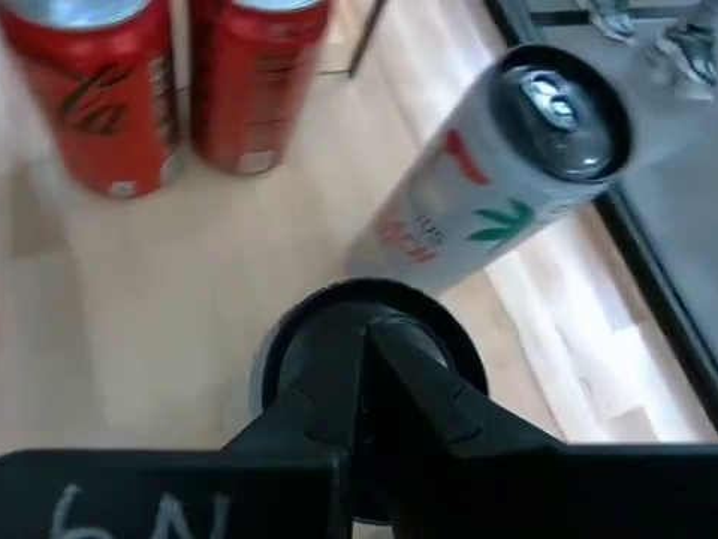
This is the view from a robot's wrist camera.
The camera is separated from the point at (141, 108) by 7.8 inches.
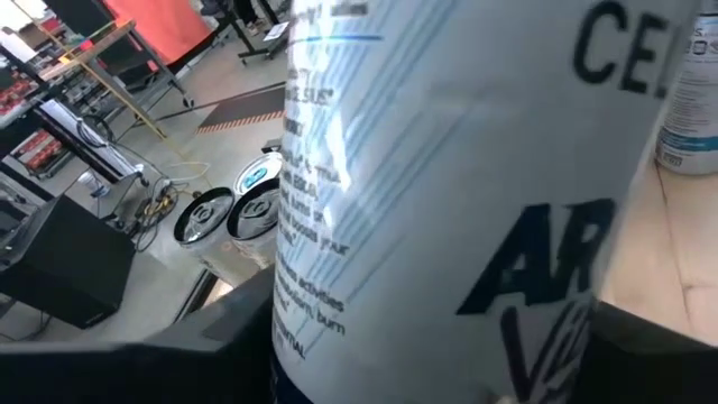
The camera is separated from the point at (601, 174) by 2.0 inches.
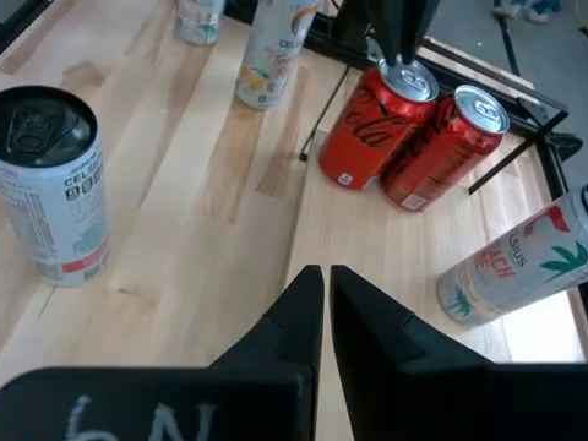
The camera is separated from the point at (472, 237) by 17.0 inches.
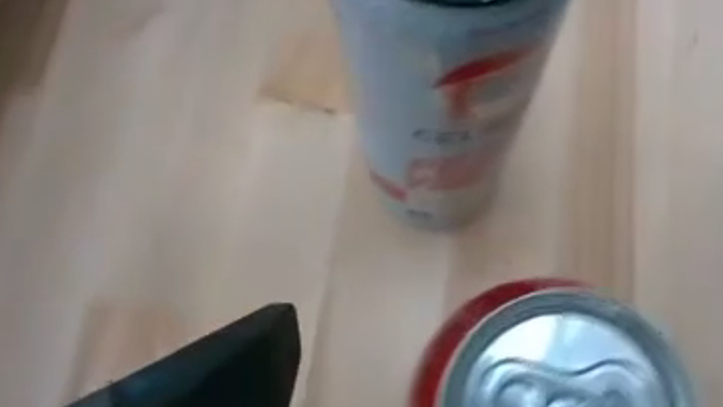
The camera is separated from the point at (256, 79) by 11.4 inches.
